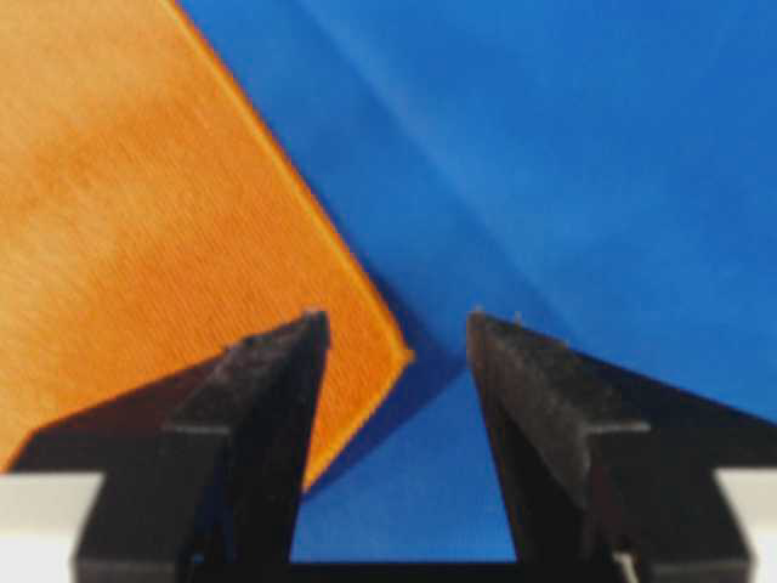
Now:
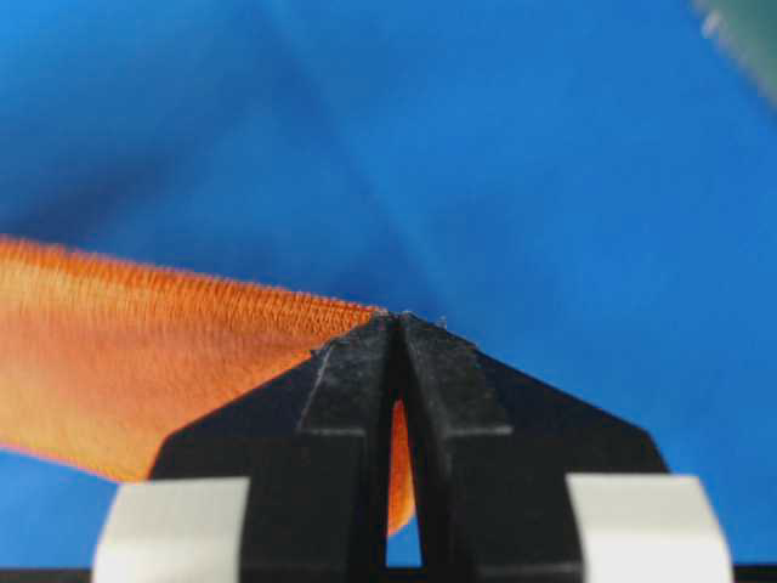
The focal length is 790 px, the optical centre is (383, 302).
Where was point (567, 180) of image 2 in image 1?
out of view
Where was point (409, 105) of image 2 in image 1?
out of view
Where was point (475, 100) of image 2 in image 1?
out of view
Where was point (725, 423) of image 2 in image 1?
[766, 202]
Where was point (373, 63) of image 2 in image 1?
out of view
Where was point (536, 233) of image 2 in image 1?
[523, 18]
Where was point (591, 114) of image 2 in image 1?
out of view
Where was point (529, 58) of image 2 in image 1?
out of view
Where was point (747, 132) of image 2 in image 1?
out of view
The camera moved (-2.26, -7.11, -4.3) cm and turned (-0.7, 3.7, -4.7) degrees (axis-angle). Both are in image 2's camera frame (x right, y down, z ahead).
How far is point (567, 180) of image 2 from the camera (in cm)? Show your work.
In image 1: out of view, so can't triangulate
Depth ≈ 32.8 cm
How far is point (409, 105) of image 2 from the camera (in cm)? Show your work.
In image 1: out of view, so can't triangulate
Depth ≈ 33.8 cm
